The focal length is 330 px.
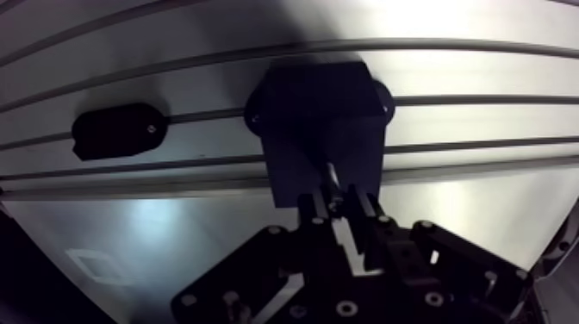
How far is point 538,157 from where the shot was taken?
27.5 centimetres

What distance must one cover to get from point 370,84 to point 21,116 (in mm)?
348

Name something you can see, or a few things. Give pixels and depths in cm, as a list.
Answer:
- dark block (319, 112): 18.8 cm

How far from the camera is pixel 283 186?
219mm

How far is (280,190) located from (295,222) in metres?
0.132

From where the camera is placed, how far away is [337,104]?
192 mm

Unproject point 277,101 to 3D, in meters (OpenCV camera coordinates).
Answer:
(0.001, -0.040, 0.202)

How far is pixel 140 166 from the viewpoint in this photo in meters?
0.318

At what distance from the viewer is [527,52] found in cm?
20.8

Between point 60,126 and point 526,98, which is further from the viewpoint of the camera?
point 60,126

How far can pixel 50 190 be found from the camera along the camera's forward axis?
0.350 meters

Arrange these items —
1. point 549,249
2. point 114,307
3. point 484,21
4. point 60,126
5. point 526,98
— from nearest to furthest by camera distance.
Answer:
point 484,21 < point 526,98 < point 60,126 < point 549,249 < point 114,307

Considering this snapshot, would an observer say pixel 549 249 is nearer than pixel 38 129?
No

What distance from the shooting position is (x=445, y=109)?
0.825 ft

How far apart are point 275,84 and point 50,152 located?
10.80 inches

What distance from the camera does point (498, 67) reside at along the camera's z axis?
22.0 cm

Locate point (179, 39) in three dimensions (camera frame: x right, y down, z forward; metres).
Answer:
(-0.073, -0.094, 0.227)

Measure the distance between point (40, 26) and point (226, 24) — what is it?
17.1 centimetres
